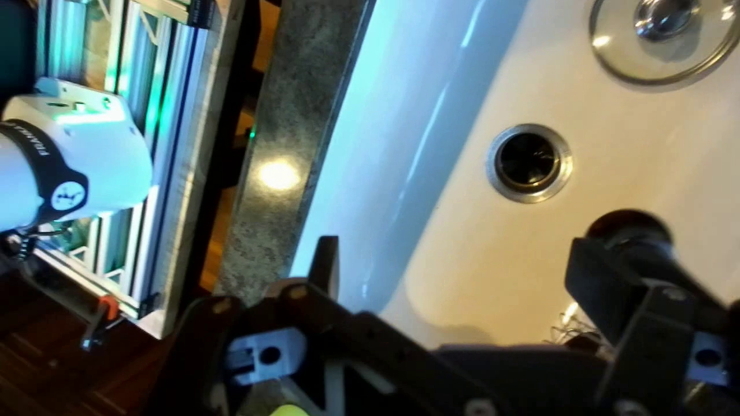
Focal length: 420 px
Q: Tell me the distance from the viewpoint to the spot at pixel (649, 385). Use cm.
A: 7.6
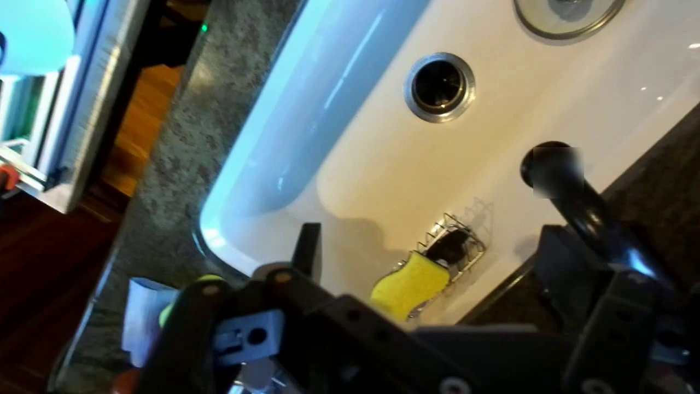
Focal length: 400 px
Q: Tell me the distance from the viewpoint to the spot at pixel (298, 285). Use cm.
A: 11.2
